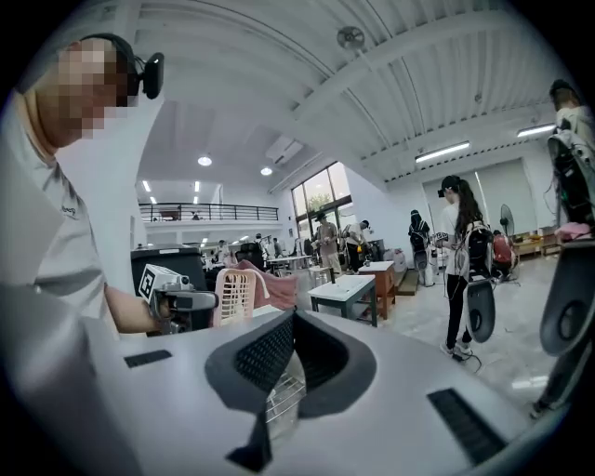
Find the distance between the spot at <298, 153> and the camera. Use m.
About 5.97 m.

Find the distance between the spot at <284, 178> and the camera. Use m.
About 6.72 m.

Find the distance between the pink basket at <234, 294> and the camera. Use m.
About 0.24 m.

